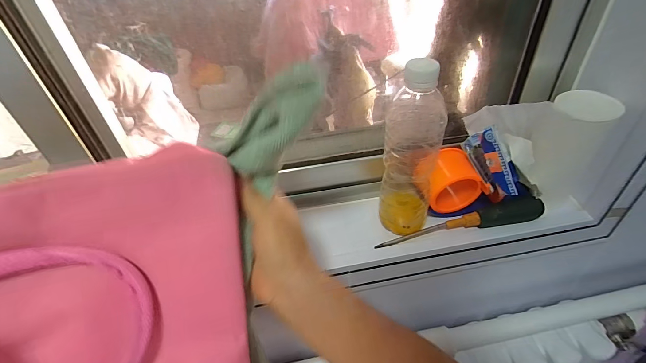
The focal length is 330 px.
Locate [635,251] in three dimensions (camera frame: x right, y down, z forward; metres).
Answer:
(0.790, 0.176, 0.786)

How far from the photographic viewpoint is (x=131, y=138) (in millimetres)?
1540

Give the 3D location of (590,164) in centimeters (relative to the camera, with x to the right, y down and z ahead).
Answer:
(33.9, -2.2, 39.3)

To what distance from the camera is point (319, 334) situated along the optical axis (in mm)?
296

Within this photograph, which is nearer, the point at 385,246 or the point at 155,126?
the point at 385,246

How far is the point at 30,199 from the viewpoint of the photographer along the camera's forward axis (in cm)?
22.3

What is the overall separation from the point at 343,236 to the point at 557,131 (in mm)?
298

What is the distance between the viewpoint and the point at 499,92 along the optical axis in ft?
1.876

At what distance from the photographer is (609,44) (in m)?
0.416

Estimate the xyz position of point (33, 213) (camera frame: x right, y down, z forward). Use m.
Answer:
(-0.188, 0.021, 0.227)

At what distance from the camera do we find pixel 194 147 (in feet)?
0.878

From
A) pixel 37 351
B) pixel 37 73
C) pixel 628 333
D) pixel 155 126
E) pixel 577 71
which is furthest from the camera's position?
pixel 155 126

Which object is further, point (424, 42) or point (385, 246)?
point (424, 42)

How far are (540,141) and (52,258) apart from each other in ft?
1.669

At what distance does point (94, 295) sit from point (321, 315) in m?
0.170

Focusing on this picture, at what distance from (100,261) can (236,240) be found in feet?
0.305

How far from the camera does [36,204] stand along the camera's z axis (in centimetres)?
22.6

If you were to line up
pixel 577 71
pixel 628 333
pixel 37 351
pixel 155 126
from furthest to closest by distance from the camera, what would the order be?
pixel 155 126 → pixel 628 333 → pixel 577 71 → pixel 37 351

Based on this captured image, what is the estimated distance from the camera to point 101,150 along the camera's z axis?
0.416 m

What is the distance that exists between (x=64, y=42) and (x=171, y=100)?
4.701 feet

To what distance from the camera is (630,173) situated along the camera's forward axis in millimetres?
366

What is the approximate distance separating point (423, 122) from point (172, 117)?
1564 mm

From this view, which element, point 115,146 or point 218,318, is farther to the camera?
point 115,146
